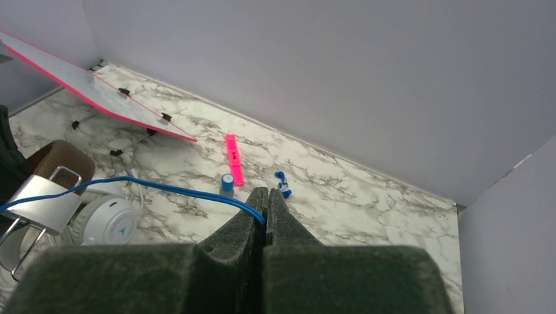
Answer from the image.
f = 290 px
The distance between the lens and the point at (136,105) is 70 cm.
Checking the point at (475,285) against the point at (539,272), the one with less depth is the point at (539,272).
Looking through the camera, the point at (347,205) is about 69 cm away.
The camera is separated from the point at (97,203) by 47 cm.
